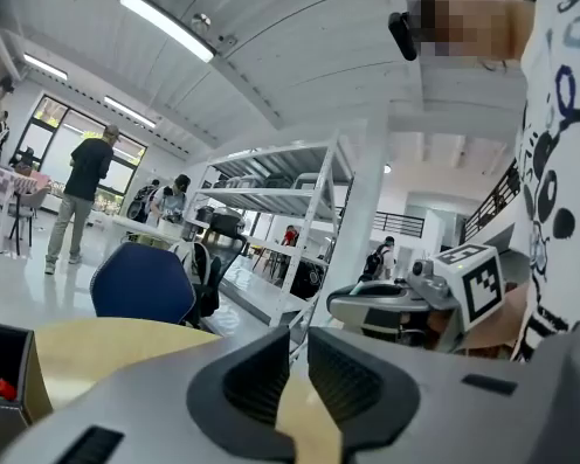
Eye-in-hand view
What's the camera depth reading for the surface at [444, 201]?
Answer:
21.1 feet
Compute the depth of the surface at [346, 275] in camera coordinates.
Answer:
4.5 feet
What is the distance between the surface at [346, 275] and the surface at [193, 129], measured point to point?
Answer:
13.7 feet
Determine whether the surface at [260, 318] is located at a distance greater than 2.7 feet from the camera.
Answer:
yep
